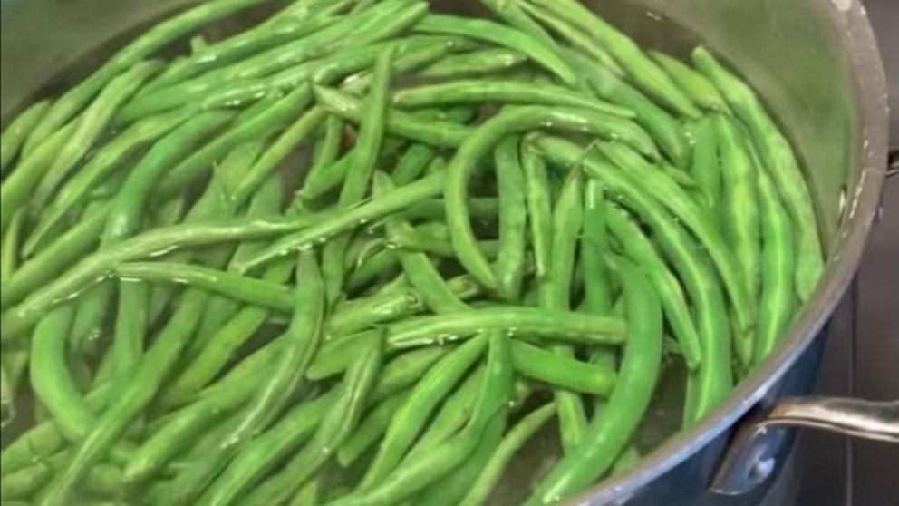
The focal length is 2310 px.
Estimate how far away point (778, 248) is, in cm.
88.6
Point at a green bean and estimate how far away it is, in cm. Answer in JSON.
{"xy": [687, 269], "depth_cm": 88.4}
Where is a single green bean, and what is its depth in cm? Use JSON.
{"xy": [775, 169], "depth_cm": 91.9}
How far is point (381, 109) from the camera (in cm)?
96.0
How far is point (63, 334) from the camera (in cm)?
90.2
